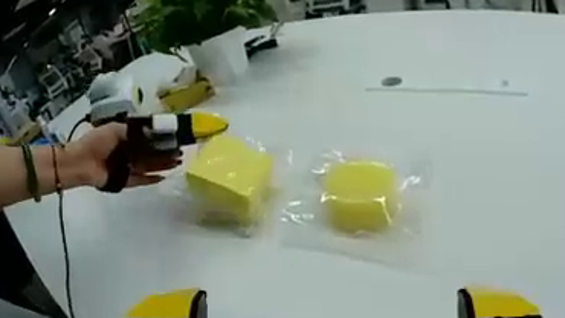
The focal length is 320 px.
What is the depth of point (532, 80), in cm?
49.5
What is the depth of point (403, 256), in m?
0.288
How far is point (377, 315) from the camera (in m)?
0.245
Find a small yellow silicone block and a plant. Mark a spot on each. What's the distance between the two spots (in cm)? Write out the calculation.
Small yellow silicone block: pixel (358, 187), depth ≈ 32.4 cm
Plant: pixel (213, 0), depth ≈ 65.6 cm
Difference in the image plane ≈ 49.2 cm
Depth difference = 65.6 - 32.4 = 33.2 cm
Distance = √(difference in the image plane² + depth difference²) = √(49.2² + 33.2²) = 59.4 cm
